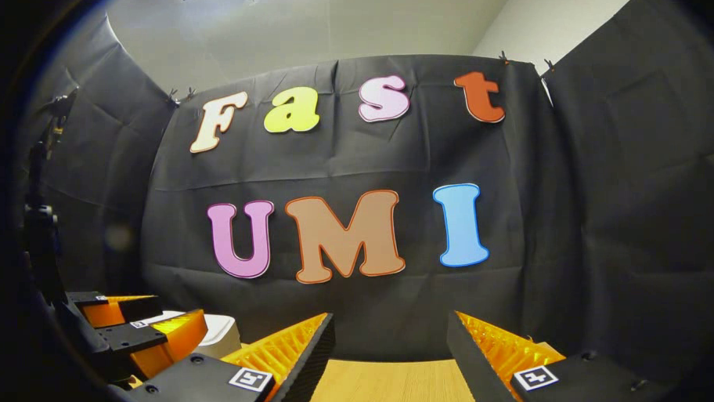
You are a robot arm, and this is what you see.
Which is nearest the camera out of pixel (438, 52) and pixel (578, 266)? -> Pixel (578, 266)
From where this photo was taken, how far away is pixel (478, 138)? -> Roughly 0.797 metres
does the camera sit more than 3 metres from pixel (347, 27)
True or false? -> False
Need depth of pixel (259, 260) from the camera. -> Roughly 0.798 metres
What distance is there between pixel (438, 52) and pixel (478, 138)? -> Roughly 1.887 metres
